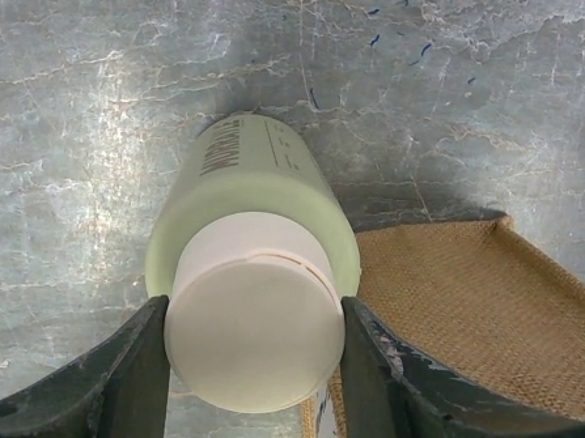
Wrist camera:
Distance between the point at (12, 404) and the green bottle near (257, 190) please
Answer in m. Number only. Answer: 0.096
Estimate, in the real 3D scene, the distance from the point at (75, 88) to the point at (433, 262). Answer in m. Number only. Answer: 0.206
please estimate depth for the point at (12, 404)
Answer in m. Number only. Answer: 0.073
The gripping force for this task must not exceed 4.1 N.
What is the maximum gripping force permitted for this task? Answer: The maximum permitted gripping force is 4.1 N.
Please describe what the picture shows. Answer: Two dark gripper fingers are positioned on either side of the whitish cap of a pale green bottle, with a brown, textured item lying to the right.
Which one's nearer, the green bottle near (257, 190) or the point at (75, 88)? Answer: green bottle near (257, 190)
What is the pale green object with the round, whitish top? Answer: It is a capped bottle.
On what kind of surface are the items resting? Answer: A scuffed, grey surface
